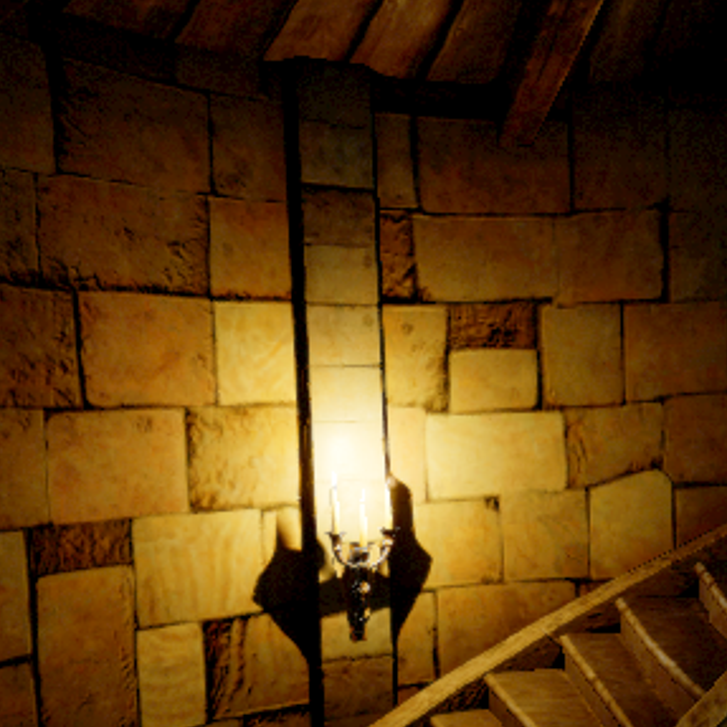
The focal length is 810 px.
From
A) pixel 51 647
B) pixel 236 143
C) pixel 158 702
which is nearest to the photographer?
pixel 51 647

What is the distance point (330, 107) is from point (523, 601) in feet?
11.3

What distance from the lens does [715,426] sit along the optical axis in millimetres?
5266

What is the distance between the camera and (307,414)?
16.8ft

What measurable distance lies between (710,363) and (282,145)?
10.2 feet

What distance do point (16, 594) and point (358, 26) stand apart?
3624mm

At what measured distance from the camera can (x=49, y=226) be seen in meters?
4.64

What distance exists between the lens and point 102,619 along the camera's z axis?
14.9ft

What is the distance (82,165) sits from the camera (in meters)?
4.78

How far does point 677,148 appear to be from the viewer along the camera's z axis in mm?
5497

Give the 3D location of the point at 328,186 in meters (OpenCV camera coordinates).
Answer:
(-0.19, -1.06, 5.26)

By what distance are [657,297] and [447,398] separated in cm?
159

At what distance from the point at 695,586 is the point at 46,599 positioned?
381cm

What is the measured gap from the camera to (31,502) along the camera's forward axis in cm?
439

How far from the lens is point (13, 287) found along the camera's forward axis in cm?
447

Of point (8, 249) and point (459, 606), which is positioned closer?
point (8, 249)

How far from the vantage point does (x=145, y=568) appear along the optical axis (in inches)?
185

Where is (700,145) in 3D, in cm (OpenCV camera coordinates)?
(227, -144, 546)

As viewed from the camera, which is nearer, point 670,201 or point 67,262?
point 67,262

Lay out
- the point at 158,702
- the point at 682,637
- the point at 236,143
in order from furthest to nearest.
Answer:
the point at 236,143 → the point at 158,702 → the point at 682,637

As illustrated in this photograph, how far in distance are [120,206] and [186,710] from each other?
9.63ft

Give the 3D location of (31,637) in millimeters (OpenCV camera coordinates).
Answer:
(-1724, 1453, 4296)

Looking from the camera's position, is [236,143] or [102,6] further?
[236,143]
